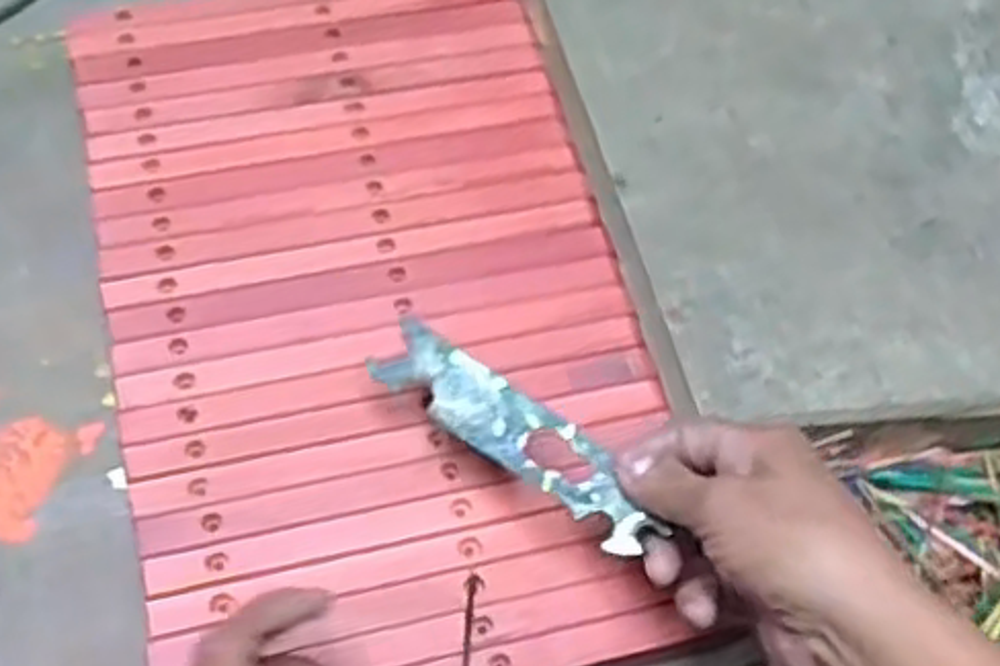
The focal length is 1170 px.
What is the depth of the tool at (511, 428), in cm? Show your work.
Opposite edges: (402, 336), (669, 534)
Real size across the line of sight ≈ 12.8 cm
Size in the image = sqrt((669 - 402)^2 + (534 - 336)^2) = 332 px
Distance = focal length * real size / size in the image = 1170 * 12.8 / 332 = 45.1 cm
